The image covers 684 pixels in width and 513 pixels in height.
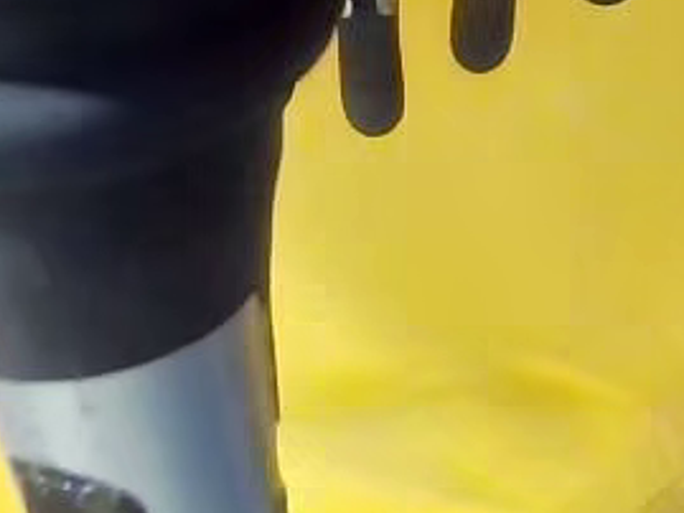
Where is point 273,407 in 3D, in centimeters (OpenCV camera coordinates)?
(-0.7, 1.6, 8.7)

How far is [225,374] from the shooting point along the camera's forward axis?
7.1cm

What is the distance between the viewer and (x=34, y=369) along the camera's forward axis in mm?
66

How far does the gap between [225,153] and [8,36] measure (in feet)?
0.055

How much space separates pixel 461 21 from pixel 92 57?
0.384 ft

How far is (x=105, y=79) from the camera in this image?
0.170 ft

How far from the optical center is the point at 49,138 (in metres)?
0.053

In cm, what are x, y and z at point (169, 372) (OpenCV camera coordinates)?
(-1.4, 0.9, 6.8)

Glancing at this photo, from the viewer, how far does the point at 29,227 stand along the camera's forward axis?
2.24 inches

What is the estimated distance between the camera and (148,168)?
5.6cm

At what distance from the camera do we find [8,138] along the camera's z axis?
2.05 inches

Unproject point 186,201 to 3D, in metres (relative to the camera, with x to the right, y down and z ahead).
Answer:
(-0.012, -0.004, 0.059)

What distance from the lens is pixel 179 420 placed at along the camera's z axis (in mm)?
72

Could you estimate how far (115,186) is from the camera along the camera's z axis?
0.056 metres
